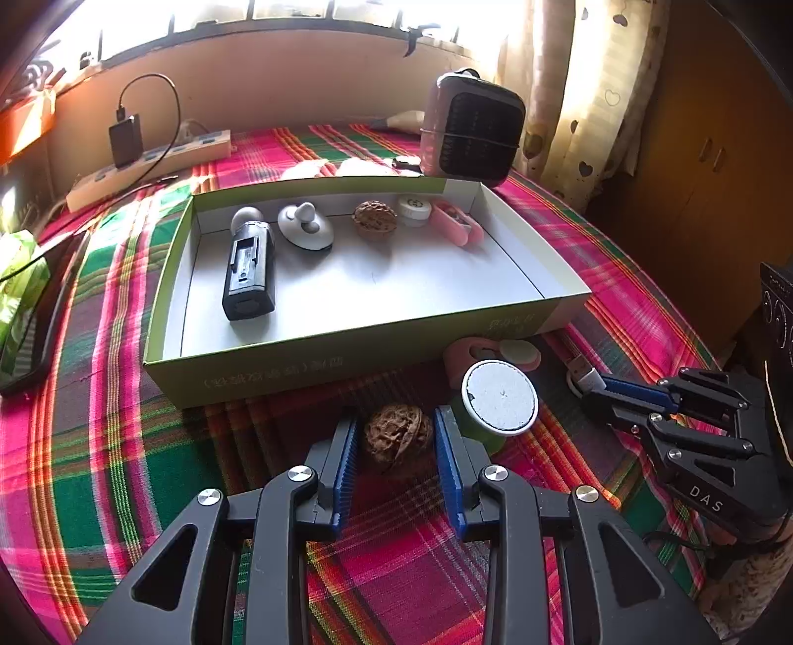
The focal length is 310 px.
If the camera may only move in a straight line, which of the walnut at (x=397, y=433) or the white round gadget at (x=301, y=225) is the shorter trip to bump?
The walnut
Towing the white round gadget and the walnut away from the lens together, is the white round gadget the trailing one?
No
